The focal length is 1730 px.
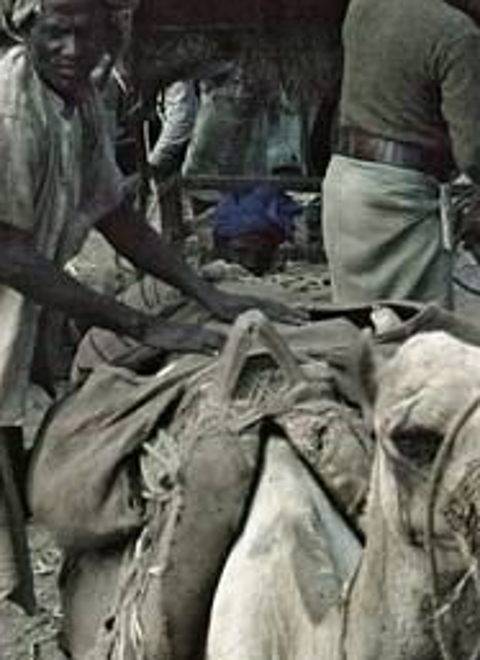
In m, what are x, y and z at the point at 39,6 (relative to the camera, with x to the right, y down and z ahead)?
(-0.46, -0.74, 3.95)

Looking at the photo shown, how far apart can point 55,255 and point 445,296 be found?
2.31m

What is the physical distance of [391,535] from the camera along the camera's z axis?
10.4 ft

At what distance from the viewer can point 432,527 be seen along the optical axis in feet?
10.0

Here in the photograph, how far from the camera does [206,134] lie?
390 inches

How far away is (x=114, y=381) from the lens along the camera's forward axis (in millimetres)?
4326

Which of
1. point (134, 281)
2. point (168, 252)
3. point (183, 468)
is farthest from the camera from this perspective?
point (134, 281)

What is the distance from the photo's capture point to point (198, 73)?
28.6 feet

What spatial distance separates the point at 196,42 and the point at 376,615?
5.52 meters

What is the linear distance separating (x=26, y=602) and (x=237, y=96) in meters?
5.61

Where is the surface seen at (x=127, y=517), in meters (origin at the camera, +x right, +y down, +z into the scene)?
(-0.27, 0.44, 4.11)

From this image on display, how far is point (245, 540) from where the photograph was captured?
3723 millimetres

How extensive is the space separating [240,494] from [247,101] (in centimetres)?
604

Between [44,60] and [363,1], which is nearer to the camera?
[44,60]

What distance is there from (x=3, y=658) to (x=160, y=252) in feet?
4.55

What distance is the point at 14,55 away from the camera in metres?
4.05

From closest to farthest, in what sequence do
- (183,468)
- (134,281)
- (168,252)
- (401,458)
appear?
(401,458) < (183,468) < (168,252) < (134,281)

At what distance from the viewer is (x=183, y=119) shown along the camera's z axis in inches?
397

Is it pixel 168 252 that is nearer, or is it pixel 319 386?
pixel 319 386

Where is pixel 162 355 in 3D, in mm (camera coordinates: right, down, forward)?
(-197, 66, 4441)

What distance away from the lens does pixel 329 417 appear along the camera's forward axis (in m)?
3.76

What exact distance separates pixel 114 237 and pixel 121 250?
4cm
